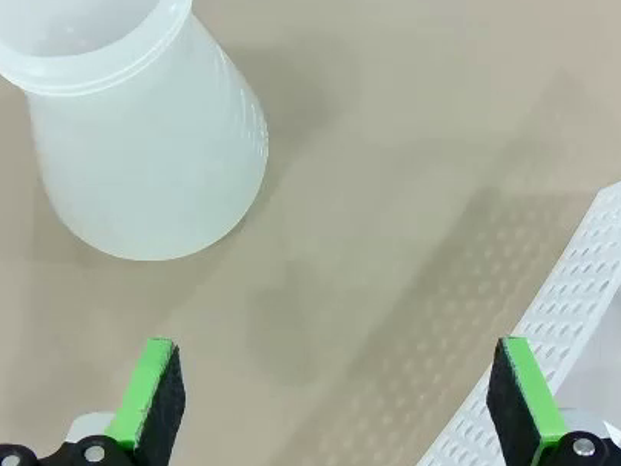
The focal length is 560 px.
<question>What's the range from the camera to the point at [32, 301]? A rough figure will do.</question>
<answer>25 cm</answer>
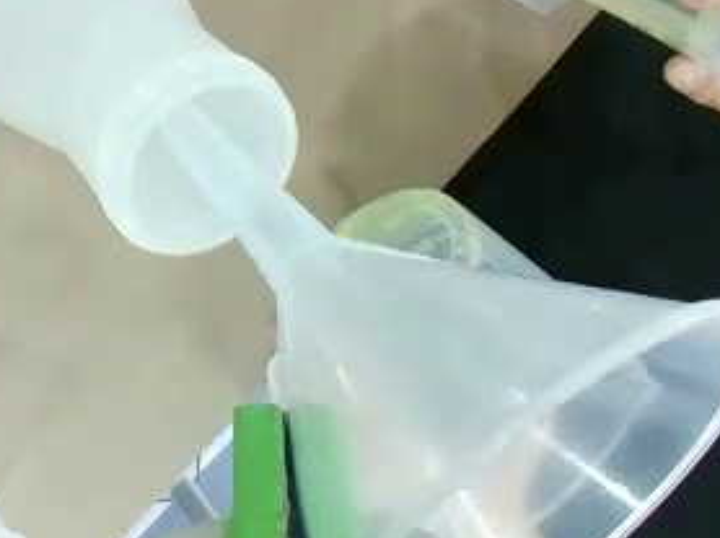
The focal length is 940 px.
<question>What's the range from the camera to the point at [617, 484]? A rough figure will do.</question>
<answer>16 cm</answer>
